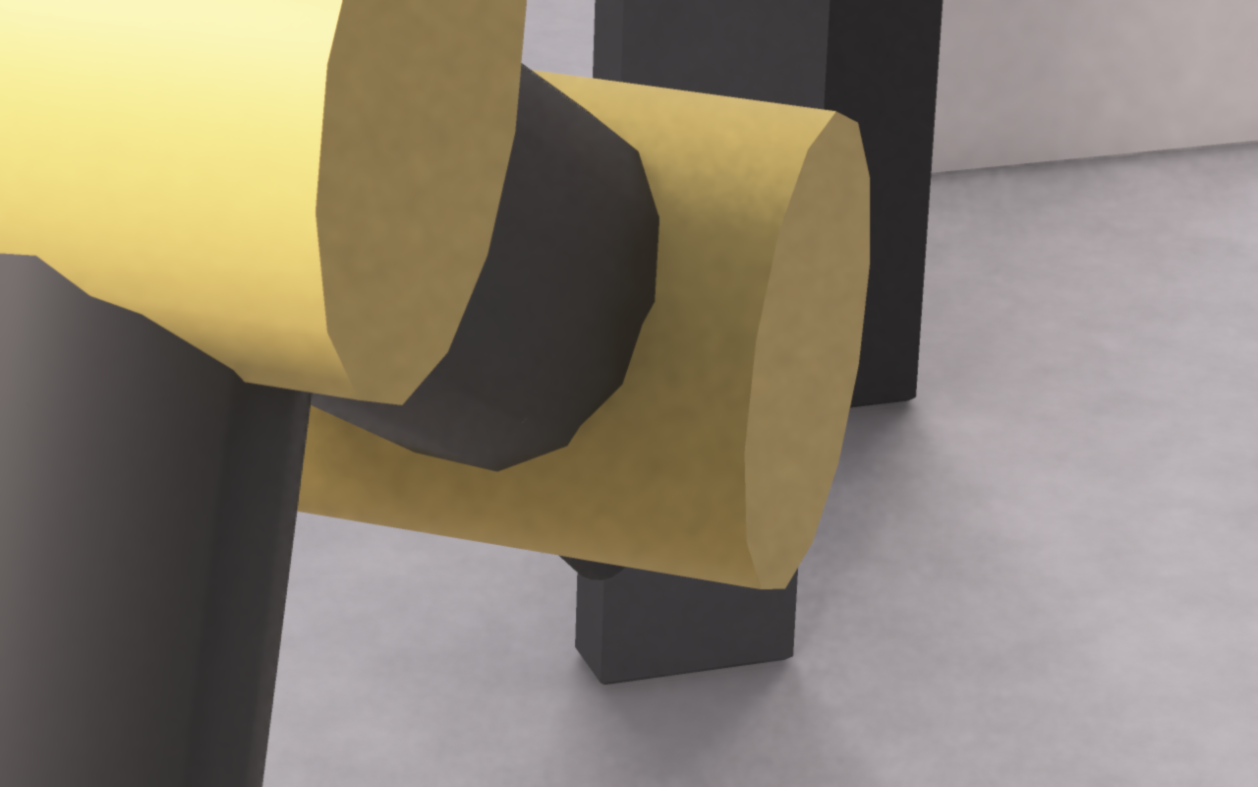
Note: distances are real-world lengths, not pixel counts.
**Question:** What's the length of the vector from the spot at pixel (442, 630) to the spot at pixel (942, 373)? Use a full sentence.
**Answer:** The segment joining the spot at pixel (442, 630) and the spot at pixel (942, 373) has a length of 0.56 m.

**Question:** Is the spot at pixel (863, 400) out past 5.6 m from the camera? Return a boolean.
**Answer:** False

**Question:** Next, the distance between the spot at pixel (795, 136) and the spot at pixel (863, 400). Use a full sentence.
**Answer:** distance from the spot at pixel (795, 136) to the spot at pixel (863, 400) is roughly 2.08 m

**Question:** Along the viewing direction, how far away is the spot at pixel (323, 399)? Use a full sentence.
**Answer:** Looking through the camera, the spot at pixel (323, 399) is about 0.84 m away.

**Question:** What's the distance from my viewpoint to the spot at pixel (795, 136)? Use a full sentence.
**Answer:** In camera coordinates, the spot at pixel (795, 136) has a depth of 0.90 m.

**Question:** Compared with the spot at pixel (942, 373), is the spot at pixel (929, 668) closer to the camera? Return a boolean.
**Answer:** True

**Question:** Is the spot at pixel (442, 630) less than 5 m from the camera? Return a boolean.
**Answer:** True

